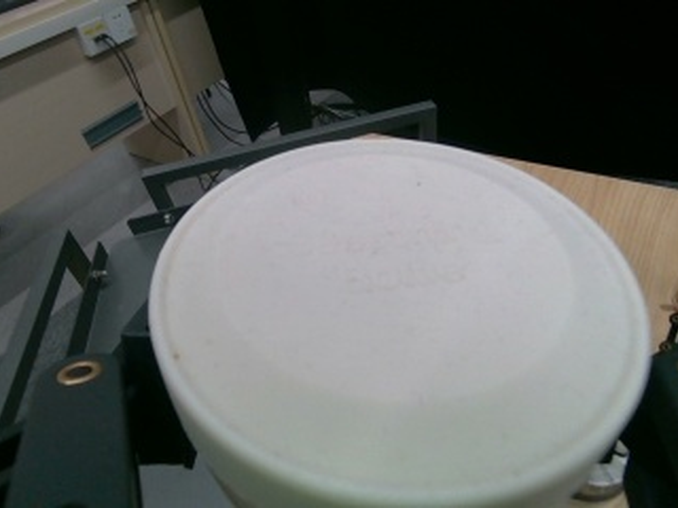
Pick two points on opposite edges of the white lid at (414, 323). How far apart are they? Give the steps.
Actual size ~ 7.5 cm
Edges: (149, 323), (649, 323)
Size in pixels = 649 - 149 = 500 px
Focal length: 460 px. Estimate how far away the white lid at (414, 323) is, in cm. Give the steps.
Depth = focal length * actual size / size in pixels = 460 * 7.5 / 500 = 6.9 cm
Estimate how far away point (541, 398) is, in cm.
6.1
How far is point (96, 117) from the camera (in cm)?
147.2
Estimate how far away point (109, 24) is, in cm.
138.5
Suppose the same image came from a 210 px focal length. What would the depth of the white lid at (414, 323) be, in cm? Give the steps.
Depth = focal length * actual size / size in pixels = 210 * 7.5 / 500 = 3.1 cm
